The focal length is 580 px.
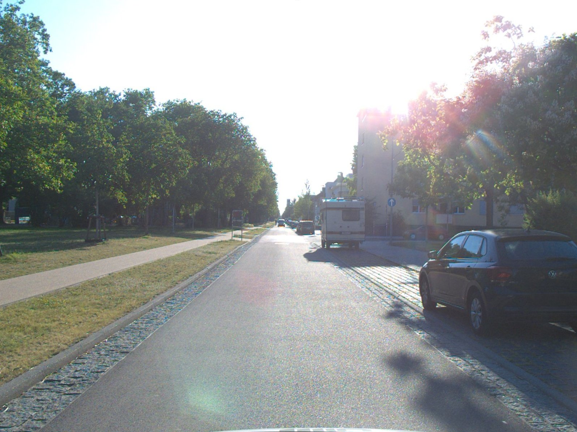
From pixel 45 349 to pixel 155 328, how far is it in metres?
1.99

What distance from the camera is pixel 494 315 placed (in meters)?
7.84

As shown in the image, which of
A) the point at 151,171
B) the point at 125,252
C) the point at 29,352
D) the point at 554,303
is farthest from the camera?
the point at 151,171

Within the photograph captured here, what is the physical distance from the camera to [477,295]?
840 cm

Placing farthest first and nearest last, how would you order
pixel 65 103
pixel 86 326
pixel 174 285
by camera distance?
pixel 65 103
pixel 174 285
pixel 86 326

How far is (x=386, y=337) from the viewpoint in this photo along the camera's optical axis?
7906 millimetres

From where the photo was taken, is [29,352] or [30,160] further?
[30,160]

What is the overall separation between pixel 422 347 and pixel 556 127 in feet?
26.1

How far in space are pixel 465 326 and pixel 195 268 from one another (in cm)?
1146

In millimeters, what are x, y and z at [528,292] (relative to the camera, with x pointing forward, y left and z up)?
(7305, -3017, -920)

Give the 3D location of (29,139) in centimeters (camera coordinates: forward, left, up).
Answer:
(4458, 1973, 559)

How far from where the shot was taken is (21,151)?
1744 inches

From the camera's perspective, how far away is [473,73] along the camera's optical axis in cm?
1486

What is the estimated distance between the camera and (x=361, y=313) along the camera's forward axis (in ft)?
32.3

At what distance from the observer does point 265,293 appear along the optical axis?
12659 millimetres

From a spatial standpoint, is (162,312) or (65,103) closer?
(162,312)

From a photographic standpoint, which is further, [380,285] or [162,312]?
[380,285]

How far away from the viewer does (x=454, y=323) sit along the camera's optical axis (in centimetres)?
916

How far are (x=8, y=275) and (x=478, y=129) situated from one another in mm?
11943

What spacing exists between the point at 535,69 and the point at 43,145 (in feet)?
133

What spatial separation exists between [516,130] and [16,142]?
129 ft

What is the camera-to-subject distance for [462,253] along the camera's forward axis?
363 inches

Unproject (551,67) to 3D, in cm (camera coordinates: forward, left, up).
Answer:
(1324, -602, 325)
